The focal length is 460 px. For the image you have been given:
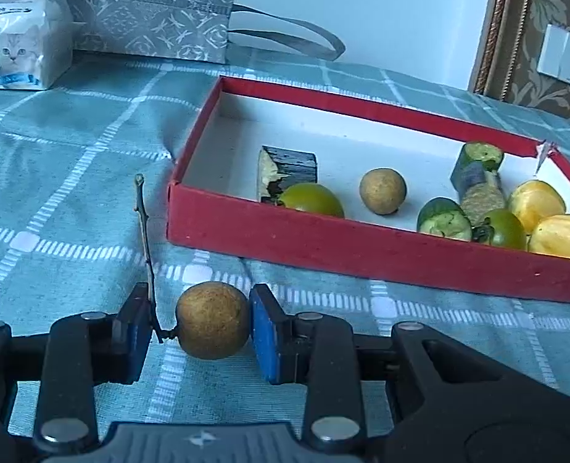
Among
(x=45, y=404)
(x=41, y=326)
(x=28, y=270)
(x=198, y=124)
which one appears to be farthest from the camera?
(x=198, y=124)

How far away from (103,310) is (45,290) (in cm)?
3.1

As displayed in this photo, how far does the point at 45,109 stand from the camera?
31.7 centimetres

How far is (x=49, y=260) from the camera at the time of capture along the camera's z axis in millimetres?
193

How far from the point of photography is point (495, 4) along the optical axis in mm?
625

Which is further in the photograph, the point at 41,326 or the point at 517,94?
the point at 517,94

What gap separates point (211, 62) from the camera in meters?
0.469

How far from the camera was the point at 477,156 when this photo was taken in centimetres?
31.8

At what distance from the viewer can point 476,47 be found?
68.8cm

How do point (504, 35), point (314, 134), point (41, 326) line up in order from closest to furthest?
point (41, 326)
point (314, 134)
point (504, 35)

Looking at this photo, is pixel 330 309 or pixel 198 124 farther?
pixel 198 124

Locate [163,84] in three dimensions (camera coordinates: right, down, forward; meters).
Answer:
(-0.112, -0.137, 0.404)

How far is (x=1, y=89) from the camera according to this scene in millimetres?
340

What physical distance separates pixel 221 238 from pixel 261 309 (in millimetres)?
94

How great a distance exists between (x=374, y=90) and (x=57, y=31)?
0.359 meters

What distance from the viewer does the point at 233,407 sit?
15.5 cm

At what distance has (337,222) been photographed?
0.674ft

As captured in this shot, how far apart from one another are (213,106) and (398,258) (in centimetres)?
18.7

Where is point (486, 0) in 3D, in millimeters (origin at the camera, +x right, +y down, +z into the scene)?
(352, -363, 645)

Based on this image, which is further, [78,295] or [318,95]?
[318,95]

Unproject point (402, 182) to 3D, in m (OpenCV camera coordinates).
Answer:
(0.072, -0.028, 0.273)

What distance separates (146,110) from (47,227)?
0.541 ft

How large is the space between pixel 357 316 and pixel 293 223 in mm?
52
